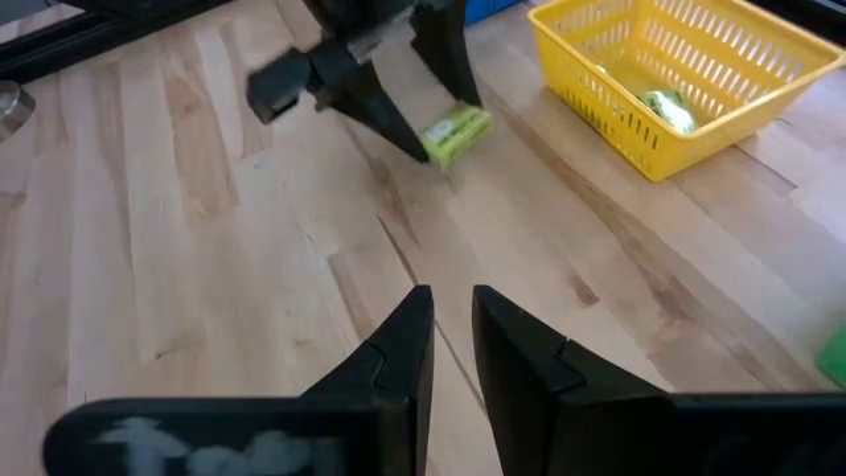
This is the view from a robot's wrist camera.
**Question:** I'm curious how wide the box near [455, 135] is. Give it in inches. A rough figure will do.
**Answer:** 1 in

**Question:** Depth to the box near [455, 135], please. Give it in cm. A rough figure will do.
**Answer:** 29 cm

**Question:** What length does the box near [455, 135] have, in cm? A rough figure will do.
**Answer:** 5 cm

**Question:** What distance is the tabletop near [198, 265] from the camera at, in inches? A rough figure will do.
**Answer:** 12 in

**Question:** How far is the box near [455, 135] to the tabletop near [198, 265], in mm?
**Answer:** 200 mm

